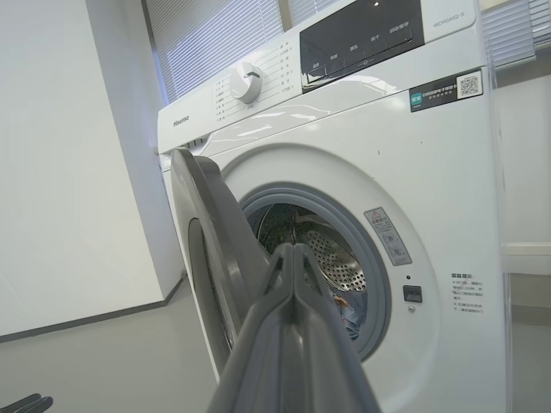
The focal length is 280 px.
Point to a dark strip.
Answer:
[60, 326]

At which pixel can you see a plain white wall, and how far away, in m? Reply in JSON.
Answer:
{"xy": [3, 171], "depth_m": 1.306}

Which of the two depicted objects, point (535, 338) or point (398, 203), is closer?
point (398, 203)

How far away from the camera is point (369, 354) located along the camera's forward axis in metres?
0.391

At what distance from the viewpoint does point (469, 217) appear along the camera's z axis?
0.263m

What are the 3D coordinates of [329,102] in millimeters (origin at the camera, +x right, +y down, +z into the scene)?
(64, -124, 330)

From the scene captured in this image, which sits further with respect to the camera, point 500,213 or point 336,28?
point 336,28

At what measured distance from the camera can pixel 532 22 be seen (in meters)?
0.706

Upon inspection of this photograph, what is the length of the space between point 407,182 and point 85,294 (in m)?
1.642

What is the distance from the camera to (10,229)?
134.5 cm

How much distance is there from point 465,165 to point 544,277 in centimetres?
92.0

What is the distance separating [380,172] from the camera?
30.5cm

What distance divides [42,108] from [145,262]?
2.817 feet

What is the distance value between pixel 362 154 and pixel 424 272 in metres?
0.154

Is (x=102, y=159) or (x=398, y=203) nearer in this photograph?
(x=398, y=203)

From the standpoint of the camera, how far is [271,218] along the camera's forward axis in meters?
0.456

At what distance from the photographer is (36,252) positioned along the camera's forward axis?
137.6 cm

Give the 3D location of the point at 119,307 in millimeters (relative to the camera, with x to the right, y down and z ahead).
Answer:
(-801, 519, 1444)

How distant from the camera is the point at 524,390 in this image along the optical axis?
56.5 centimetres
